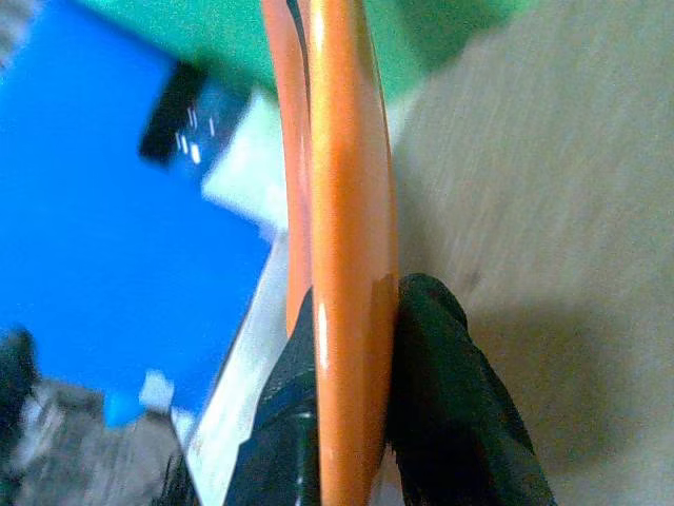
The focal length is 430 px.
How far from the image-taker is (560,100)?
17.6 cm

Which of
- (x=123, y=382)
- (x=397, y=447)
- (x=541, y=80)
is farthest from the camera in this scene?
(x=123, y=382)

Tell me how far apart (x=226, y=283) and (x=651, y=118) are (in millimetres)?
392

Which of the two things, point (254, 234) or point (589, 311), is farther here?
point (254, 234)

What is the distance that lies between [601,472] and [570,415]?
0.052ft

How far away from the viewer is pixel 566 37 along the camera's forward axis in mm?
188

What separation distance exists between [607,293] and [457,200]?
0.092 m

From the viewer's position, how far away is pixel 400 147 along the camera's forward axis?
0.935 feet

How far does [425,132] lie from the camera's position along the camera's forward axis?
26.4cm

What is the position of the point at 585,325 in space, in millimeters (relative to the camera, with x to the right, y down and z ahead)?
(75, 23, 129)

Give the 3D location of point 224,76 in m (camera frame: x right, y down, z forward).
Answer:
(-0.097, -0.150, 0.365)

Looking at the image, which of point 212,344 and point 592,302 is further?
point 212,344

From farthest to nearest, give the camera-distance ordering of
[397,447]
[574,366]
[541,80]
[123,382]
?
[123,382] → [541,80] → [574,366] → [397,447]

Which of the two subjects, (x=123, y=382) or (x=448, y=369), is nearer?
(x=448, y=369)

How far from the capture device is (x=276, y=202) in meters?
0.371

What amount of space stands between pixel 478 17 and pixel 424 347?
206 mm

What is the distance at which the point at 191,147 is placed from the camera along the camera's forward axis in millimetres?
354

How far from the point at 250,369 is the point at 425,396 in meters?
0.349

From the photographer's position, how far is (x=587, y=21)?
0.594ft

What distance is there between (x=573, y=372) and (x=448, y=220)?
0.320 ft

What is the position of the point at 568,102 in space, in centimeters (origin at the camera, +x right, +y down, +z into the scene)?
(9.3, -6.0, 17.2)

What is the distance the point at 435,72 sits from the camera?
10.33 inches

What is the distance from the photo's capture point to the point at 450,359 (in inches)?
2.61
